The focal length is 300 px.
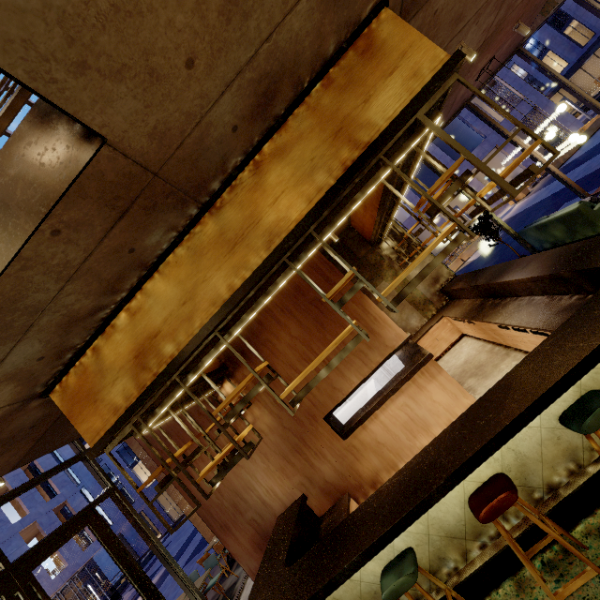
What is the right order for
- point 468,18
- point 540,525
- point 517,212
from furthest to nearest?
point 517,212 → point 468,18 → point 540,525

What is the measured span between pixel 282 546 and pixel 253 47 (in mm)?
5344

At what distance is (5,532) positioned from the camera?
1733 cm

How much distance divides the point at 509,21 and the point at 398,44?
6.03m

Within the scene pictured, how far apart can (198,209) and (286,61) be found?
1581mm

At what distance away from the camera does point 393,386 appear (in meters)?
5.40

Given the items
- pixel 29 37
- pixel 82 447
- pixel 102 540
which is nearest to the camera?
pixel 29 37

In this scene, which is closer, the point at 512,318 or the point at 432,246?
the point at 432,246

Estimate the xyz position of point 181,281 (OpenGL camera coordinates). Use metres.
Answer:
(-1.31, 0.20, -3.30)

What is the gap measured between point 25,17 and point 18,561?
691 centimetres

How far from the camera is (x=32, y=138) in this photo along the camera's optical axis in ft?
6.67

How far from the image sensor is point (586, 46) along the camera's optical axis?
32.9m

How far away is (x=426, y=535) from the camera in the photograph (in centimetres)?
296

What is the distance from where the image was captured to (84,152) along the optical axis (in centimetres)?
196

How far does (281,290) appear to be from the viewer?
5824mm

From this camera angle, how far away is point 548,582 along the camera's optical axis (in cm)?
248

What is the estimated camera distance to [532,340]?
14.9 feet

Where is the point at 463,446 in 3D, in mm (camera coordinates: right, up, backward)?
(1422, -1275, -2607)

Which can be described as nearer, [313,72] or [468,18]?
[313,72]

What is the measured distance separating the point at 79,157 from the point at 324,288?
423cm

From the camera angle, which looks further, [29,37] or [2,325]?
[2,325]

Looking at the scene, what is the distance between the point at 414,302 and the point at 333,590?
771 centimetres

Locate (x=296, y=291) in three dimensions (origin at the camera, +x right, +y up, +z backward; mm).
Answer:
(-63, 171, -5770)
